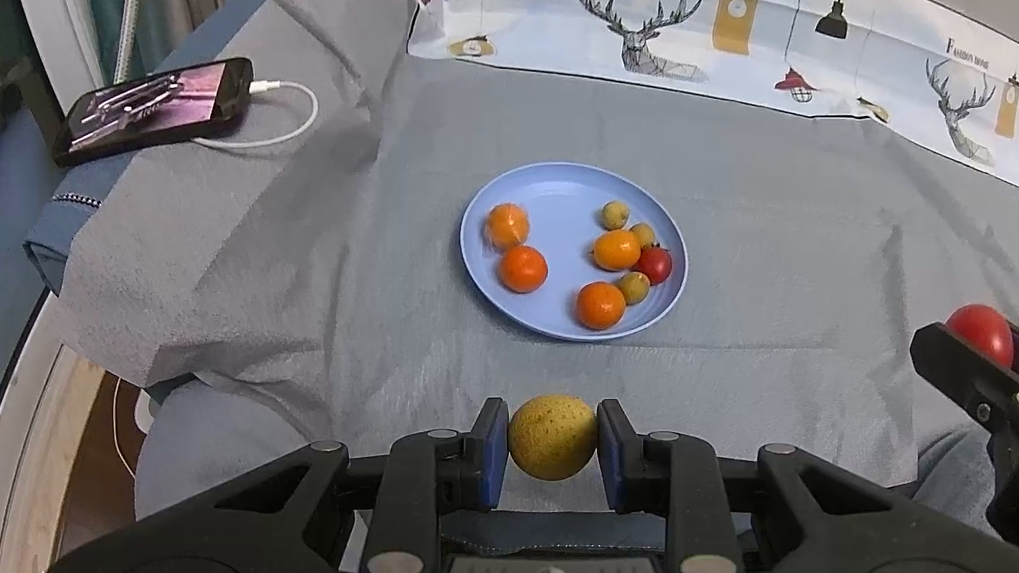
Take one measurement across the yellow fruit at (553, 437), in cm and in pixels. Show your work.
Physical span ≈ 2.2 cm
Edges: (553, 394), (553, 481)
Apparent span = 481 - 394 = 87 px
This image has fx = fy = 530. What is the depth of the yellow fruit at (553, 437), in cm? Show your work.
Depth = focal length * physical span / apparent span = 530 * 2.2 / 87 = 13.4 cm
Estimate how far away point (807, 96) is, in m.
0.694
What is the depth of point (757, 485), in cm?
9.0
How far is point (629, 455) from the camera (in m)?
0.103
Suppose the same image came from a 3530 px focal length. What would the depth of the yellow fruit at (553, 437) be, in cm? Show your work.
Depth = focal length * physical span / apparent span = 3530 * 2.2 / 87 = 89.3 cm
